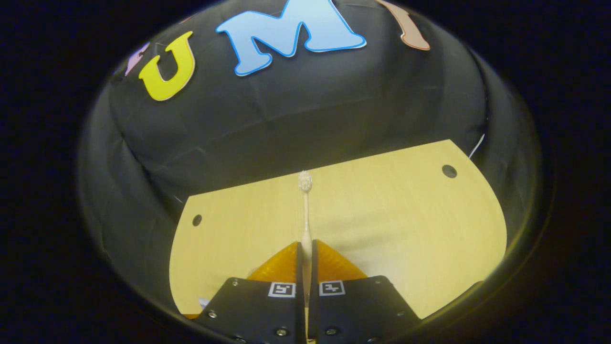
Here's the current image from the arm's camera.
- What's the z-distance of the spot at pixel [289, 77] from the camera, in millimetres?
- about 323 millimetres
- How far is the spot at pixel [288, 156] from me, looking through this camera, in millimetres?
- about 514 millimetres
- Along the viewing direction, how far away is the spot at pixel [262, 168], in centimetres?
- about 55.6 centimetres
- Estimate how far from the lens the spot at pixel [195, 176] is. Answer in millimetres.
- about 576 millimetres
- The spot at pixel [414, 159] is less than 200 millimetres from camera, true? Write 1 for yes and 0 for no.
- 0
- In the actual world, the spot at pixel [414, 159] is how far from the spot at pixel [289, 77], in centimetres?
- about 45.2 centimetres
